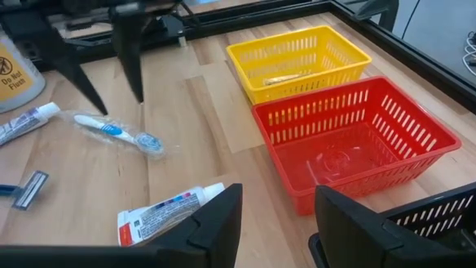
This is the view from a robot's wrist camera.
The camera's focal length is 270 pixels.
- Horizontally in the image, is the black bin at [434, 246] on the left or the right of the white tube at [33, 118]?
- Right.
- Thinking about the white tube at [33, 118], would the black bin at [434, 246] need to go farther away from the camera or closer to the camera to end up in the same spot?
- Farther.
- If the robot picked up the white tube at [33, 118] and carried it over to the black bin at [434, 246], would it move up or down in the image?
- Down.
